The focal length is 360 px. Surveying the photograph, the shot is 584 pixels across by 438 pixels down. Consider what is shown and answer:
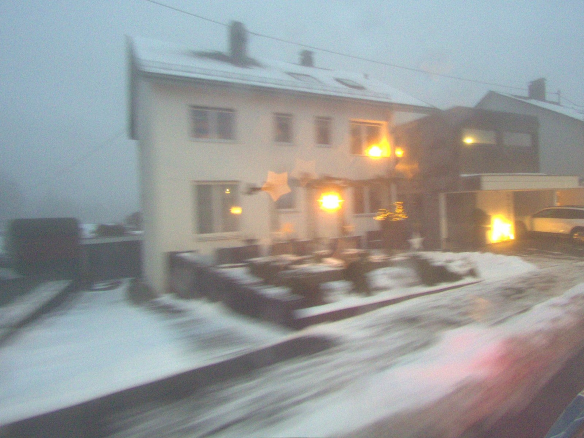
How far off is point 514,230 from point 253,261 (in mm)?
13314

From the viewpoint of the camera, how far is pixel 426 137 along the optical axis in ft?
51.8

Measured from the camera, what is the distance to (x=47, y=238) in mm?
21475

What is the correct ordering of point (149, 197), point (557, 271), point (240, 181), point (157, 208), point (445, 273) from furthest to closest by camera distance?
1. point (149, 197)
2. point (240, 181)
3. point (157, 208)
4. point (557, 271)
5. point (445, 273)

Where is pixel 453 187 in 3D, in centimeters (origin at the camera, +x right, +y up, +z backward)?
(656, 124, -1458)

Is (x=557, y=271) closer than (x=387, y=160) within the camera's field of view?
Yes

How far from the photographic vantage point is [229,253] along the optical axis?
13.4 meters

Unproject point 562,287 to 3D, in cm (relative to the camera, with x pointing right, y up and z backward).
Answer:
(560, -136, -739)

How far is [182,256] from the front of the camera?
39.7 ft

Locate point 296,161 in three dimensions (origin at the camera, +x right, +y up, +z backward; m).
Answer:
(0.20, 2.41, -15.66)

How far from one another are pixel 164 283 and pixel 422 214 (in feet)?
42.6

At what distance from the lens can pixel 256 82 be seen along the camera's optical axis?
149 centimetres

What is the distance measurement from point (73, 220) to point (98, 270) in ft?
11.6

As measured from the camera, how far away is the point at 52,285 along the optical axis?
12.7m

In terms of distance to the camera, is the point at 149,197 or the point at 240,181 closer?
the point at 240,181

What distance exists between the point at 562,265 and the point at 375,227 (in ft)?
27.0

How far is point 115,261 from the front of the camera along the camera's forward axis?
23754 millimetres

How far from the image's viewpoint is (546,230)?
56.9 feet

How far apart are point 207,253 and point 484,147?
469 inches

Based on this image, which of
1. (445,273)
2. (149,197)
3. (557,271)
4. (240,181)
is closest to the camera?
(445,273)

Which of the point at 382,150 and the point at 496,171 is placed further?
the point at 382,150

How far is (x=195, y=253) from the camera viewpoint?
543 inches

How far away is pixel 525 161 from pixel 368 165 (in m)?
6.89
